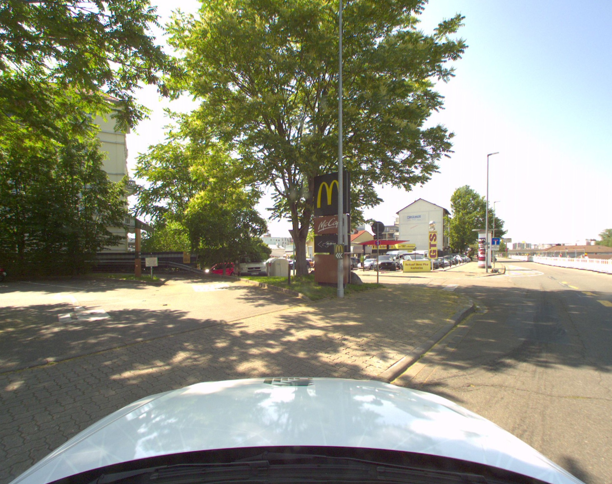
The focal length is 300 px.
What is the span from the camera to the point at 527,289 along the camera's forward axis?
44.3 ft

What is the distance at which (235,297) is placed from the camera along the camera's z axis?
9490mm

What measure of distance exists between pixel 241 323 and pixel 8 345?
3.67 metres

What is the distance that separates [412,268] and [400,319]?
23.0 meters

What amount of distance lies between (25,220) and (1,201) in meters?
1.22

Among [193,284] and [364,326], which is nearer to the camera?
[364,326]

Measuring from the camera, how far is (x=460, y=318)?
7579 millimetres

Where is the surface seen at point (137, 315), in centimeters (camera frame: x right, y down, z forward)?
(-391, 168, 655)

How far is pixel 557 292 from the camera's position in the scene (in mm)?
12715

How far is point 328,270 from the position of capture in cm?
1174

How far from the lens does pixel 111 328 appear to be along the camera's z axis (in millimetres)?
5202

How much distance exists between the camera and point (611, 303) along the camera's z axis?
9.48 meters

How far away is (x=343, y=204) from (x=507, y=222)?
7367 cm

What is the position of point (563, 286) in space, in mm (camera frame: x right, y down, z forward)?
(11976, 2096, 14888)

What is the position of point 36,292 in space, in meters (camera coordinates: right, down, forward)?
(-10.47, 1.90, 10.75)

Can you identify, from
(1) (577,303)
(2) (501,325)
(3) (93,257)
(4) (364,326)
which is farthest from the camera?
(3) (93,257)

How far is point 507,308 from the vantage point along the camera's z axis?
9170 millimetres

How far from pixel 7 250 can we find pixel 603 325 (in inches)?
956

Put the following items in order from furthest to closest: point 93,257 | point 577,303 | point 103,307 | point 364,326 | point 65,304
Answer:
point 93,257
point 577,303
point 65,304
point 103,307
point 364,326

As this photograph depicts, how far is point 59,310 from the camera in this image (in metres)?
7.14

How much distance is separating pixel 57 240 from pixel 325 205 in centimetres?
1530

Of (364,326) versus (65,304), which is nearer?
(364,326)
